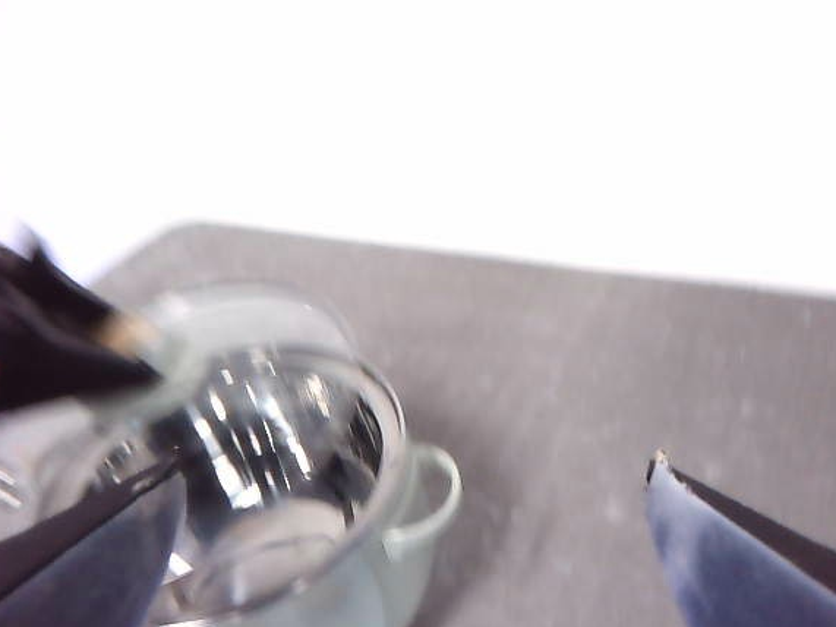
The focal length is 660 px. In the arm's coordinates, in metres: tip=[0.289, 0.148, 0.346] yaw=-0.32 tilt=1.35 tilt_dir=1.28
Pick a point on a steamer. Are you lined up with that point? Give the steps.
Steamer: pixel (363, 586)
Where the gripper would land if lowered vertically: below the image
Error right in the image ≈ -0.053 m
Error up in the image ≈ 0.146 m
Image right, in the arm's axes = (cos(yaw), sin(yaw)) = (cos(-0.32), sin(-0.32)) = (0.949, -0.315)
Image up, in the arm's axes = (-sin(yaw), cos(yaw)) = (0.315, 0.949)
Move = error right × image right + error up × image up = -0.053 × (0.949, -0.315) + 0.146 × (0.315, 0.949) = (-0.004, 0.155) m
Goal = tip + move = (0.289, 0.148) + (-0.004, 0.155) = (0.285, 0.303) m
Distance to move = √((-0.004)² + 0.155²) = 0.155 m
Lined up (within 0.02 m)? 0.155 ≥ 0.02, so no
